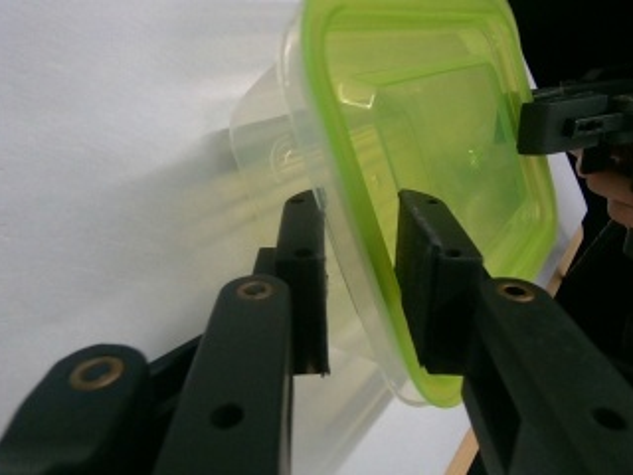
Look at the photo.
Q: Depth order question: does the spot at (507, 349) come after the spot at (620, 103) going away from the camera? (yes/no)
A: no
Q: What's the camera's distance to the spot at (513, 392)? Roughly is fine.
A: roughly 6 cm
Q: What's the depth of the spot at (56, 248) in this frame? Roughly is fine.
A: roughly 10 cm
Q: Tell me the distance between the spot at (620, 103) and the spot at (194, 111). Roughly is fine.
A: roughly 19 cm
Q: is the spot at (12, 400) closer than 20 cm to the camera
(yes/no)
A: yes
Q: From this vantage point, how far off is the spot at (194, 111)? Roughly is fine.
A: roughly 14 cm
